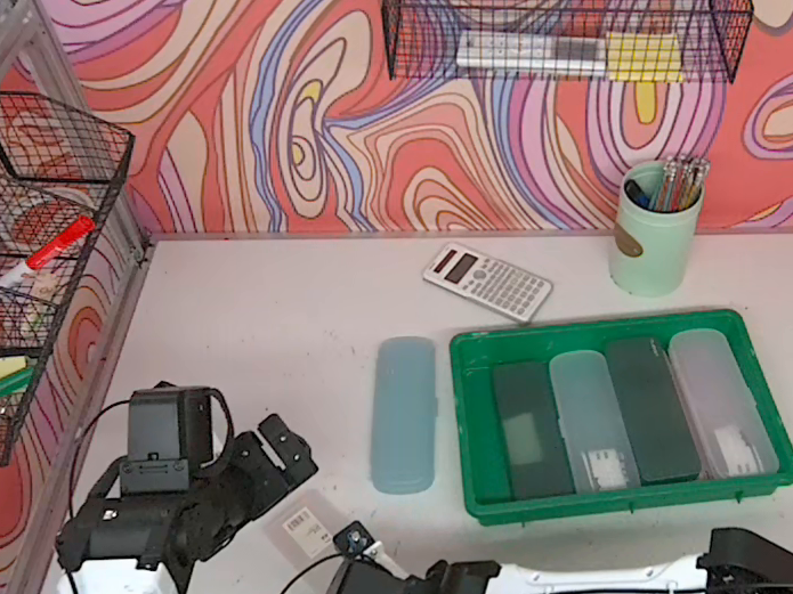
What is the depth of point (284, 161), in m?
1.17
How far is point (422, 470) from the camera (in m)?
0.98
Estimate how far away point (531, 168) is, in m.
1.19
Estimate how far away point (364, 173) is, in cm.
119.0
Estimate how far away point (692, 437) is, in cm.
97.0
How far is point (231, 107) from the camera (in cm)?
110.6
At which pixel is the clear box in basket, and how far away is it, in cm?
(487, 53), 83.2 cm
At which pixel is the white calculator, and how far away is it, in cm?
(511, 291), 115.0 cm
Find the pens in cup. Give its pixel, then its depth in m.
(681, 179), 1.062 m
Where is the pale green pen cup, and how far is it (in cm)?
(653, 252), 109.9 cm
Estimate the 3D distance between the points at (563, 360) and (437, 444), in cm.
19.2
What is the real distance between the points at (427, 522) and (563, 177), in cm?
53.2
